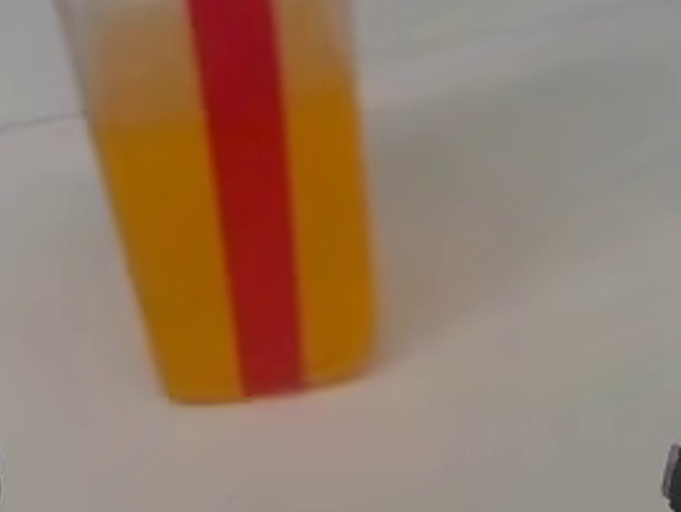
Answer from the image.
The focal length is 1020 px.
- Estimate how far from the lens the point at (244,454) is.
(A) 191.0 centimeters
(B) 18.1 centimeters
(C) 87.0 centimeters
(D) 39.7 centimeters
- B
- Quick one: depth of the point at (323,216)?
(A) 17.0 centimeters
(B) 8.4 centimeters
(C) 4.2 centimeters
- A
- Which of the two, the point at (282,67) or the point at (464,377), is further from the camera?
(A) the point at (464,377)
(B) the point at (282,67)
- A
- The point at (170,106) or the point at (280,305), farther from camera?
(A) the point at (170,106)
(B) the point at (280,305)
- B
